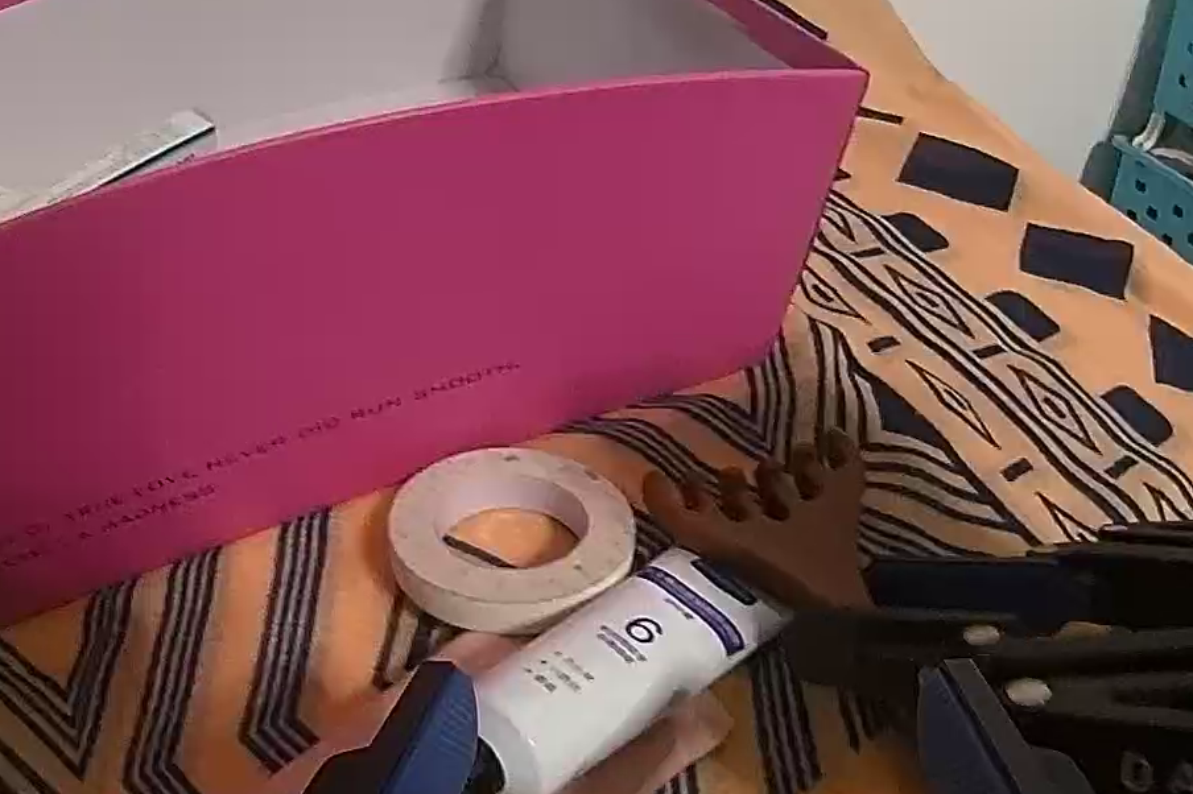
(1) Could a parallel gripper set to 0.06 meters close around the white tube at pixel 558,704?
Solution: Yes
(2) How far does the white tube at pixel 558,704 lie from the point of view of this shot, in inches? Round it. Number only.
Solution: 5
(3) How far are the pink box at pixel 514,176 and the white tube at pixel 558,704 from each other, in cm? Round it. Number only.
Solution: 11
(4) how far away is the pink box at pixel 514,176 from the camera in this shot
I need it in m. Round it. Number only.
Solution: 0.16
